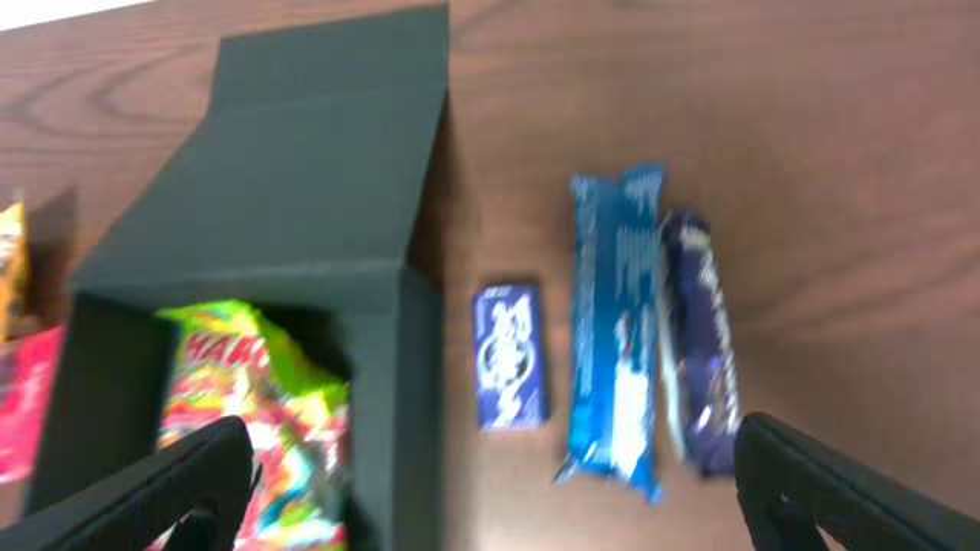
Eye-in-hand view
To shove the dark blue bar near (x=700, y=345) toward the middle of the image, which side of it do you press on, right or left? Return JSON.

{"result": "right"}

Coming at the light blue bar near (x=622, y=337) from the side nearest the gripper: is that from the left or right in the image? Return JSON.

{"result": "left"}

A tray lid slides in from the camera's right side. Which is hidden last: the small blue packet near (x=509, y=352) or the dark blue bar near (x=700, y=345)? Return JSON.

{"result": "the small blue packet"}

Which side of the gripper, left or right, faces away from the light blue bar near (x=622, y=337) in the camera image? Return JSON.

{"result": "left"}

